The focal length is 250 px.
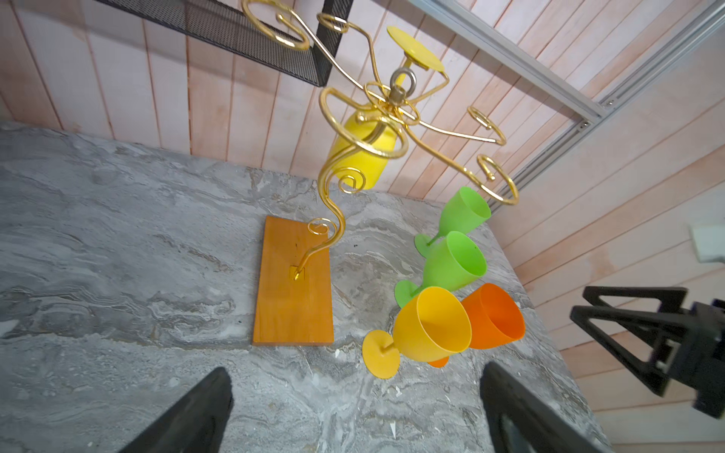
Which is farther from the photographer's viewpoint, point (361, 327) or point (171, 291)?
point (361, 327)

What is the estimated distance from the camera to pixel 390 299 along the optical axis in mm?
501

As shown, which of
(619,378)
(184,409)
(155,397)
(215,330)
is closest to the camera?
(184,409)

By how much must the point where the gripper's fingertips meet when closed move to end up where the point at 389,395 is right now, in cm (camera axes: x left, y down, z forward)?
(-5.2, 19.1, 30.4)

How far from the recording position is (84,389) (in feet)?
0.88

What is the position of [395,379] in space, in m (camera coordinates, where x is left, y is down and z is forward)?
(-0.064, 0.228, 0.417)

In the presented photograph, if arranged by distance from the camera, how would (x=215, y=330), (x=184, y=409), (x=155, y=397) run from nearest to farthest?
1. (x=184, y=409)
2. (x=155, y=397)
3. (x=215, y=330)

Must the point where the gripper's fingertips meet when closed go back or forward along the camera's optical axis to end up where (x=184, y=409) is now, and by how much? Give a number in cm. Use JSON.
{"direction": "back", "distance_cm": 2.3}

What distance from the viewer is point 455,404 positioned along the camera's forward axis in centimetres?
44.0

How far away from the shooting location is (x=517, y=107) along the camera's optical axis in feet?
1.99

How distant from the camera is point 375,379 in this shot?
0.40m

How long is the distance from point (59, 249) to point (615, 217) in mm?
1058

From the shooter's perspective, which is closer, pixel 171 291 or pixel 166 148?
pixel 171 291

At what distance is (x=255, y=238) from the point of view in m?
0.45

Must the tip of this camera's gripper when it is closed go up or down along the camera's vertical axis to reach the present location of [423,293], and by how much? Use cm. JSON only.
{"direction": "down", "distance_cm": 2.7}

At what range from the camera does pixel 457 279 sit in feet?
1.32

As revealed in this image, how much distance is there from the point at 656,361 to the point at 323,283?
384mm

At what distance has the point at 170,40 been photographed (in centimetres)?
37.5

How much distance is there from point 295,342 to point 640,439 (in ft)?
2.61

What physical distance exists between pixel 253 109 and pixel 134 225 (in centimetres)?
26.5

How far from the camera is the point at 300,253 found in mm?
448

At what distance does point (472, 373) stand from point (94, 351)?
576 mm

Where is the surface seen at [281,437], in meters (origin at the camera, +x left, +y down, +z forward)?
(0.092, 0.240, 0.316)

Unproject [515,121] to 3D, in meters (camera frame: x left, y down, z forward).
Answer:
(-0.404, -0.261, 0.641)

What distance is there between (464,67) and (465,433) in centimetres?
62.9

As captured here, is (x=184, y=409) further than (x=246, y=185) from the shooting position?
No

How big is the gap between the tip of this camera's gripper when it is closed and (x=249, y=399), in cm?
30.4
